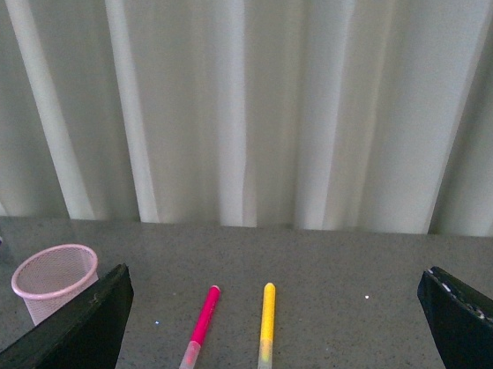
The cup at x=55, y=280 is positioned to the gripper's left.
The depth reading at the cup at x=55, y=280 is 42.5 centimeters.
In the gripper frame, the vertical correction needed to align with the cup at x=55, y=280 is 23.0 centimeters down.
